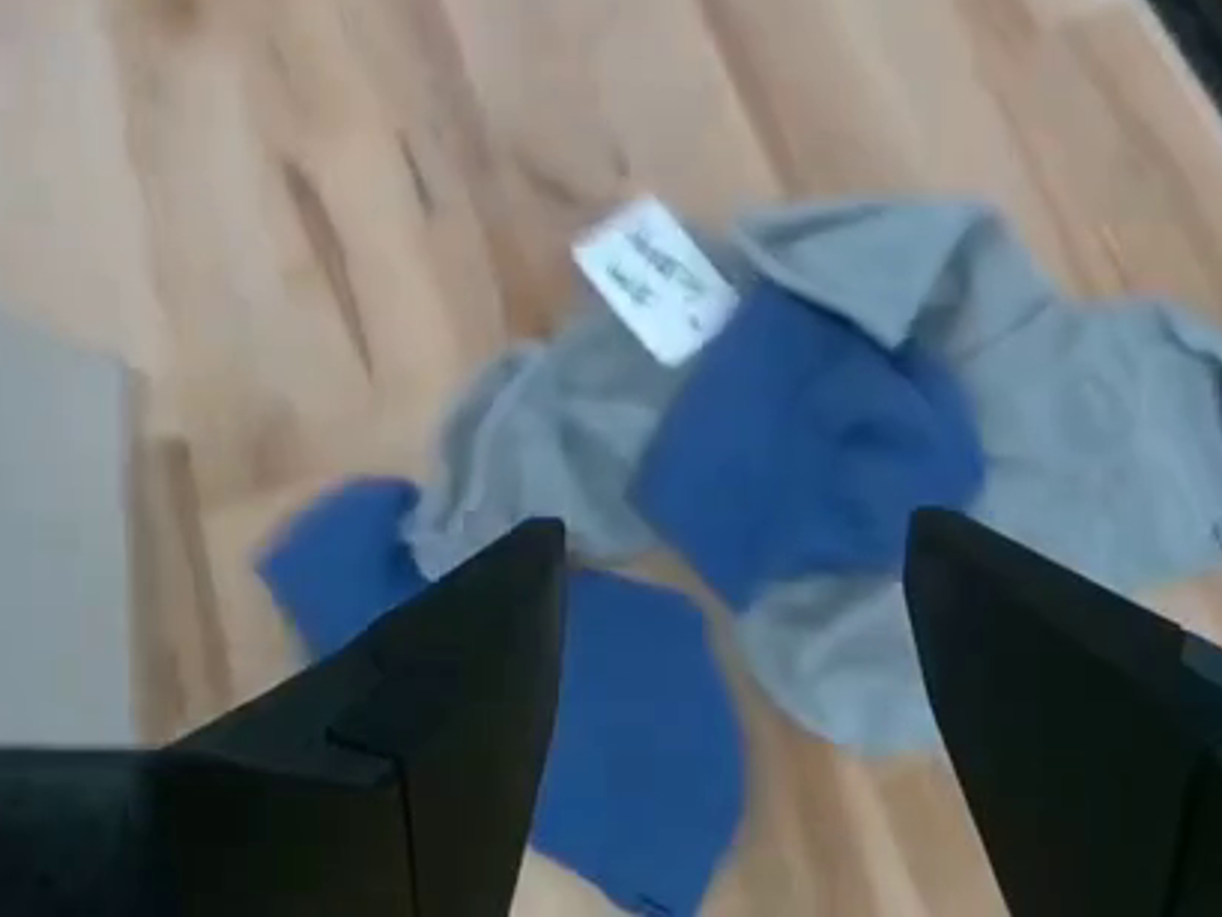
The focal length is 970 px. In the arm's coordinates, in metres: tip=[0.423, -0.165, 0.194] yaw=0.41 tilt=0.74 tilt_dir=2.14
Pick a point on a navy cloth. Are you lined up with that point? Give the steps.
Navy cloth: pixel (817, 440)
Going straight down, the gripper lands at: (793, 687)
Gap right in the image ≈ 0.010 m
Gap up in the image ≈ 0.064 m
Image right, in the arm's axes = (cos(yaw), sin(yaw)) = (cos(0.41), sin(0.41)) = (0.917, 0.399)
Image up, in the arm's axes = (-sin(yaw), cos(yaw)) = (-0.399, 0.917)
Move = gap right × image right + gap up × image up = 0.010 × (0.917, 0.399) + 0.064 × (-0.399, 0.917) = (-0.016, 0.063) m
New position = tip + move = (0.423, -0.165) + (-0.016, 0.063) = (0.407, -0.102) m
Length of the move = √((-0.016)² + 0.063²) = 0.065 m
Lined up (within 0.02 m)? 0.065 ≥ 0.02, so no
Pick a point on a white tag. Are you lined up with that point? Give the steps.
White tag: pixel (649, 273)
Going straight down, the gripper lands at: (793, 687)
Gap right in the image ≈ -0.038 m
Gap up in the image ≈ 0.126 m
Image right, in the arm's axes = (cos(yaw), sin(yaw)) = (cos(0.41), sin(0.41)) = (0.917, 0.399)
Image up, in the arm's axes = (-sin(yaw), cos(yaw)) = (-0.399, 0.917)
Move = gap right × image right + gap up × image up = -0.038 × (0.917, 0.399) + 0.126 × (-0.399, 0.917) = (-0.085, 0.100) m
New position = tip + move = (0.423, -0.165) + (-0.085, 0.100) = (0.338, -0.065) m
Length of the move = √((-0.085)² + 0.100²) = 0.131 m
Lined up (within 0.02 m)? 0.131 ≥ 0.02, so no
